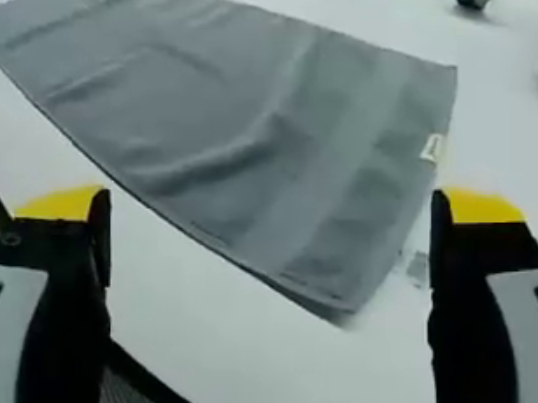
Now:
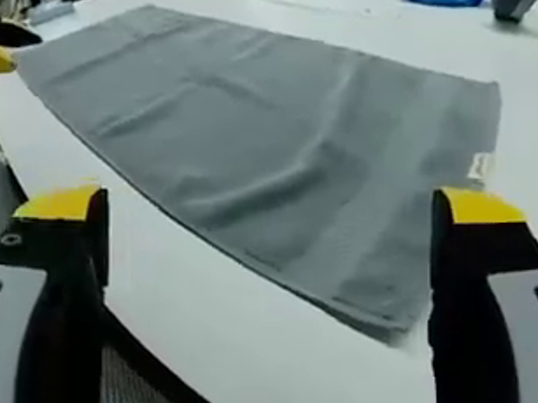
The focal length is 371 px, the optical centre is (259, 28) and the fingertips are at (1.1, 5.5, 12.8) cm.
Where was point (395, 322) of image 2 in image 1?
[345, 303]
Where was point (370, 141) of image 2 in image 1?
[323, 117]
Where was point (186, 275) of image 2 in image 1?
[132, 246]
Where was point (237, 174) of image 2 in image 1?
[186, 144]
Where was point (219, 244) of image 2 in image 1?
[166, 214]
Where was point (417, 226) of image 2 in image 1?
[370, 206]
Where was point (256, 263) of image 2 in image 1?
[203, 235]
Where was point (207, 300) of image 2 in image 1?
[152, 272]
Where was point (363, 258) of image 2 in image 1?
[312, 235]
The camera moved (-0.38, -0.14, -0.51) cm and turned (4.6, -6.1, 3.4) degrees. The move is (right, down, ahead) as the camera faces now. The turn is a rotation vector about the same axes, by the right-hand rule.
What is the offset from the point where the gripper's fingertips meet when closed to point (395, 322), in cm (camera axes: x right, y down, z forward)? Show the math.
In image 1: (345, 303)
Lens distortion: too large to triangulate
Depth by eye ~ 16.1 cm
Right of the camera ~ 8.3 cm
Down from the camera ~ 18.0 cm
From the fingertips = (right, down, depth) - fingertips = (8.3, 18.0, 16.1) - (1.1, 5.5, 12.8) = (7.2, 12.5, 3.3) cm
Between the fingers? no
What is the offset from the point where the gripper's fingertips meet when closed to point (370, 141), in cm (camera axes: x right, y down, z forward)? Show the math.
In image 1: (323, 117)
Lens distortion: small
Without the rotation = (323, 117) rotated by (-4.6, 6.1, -3.4) degrees = (373, 147)
Disparity in y = 147 - 141 = 6 px, too small to triangulate
Depth by eye ~ 33.2 cm
Right of the camera ~ 10.6 cm
Down from the camera ~ 10.8 cm
From the fingertips = (right, down, depth) - fingertips = (10.6, 10.8, 33.2) - (1.1, 5.5, 12.8) = (9.5, 5.3, 20.4) cm
Between the fingers? no
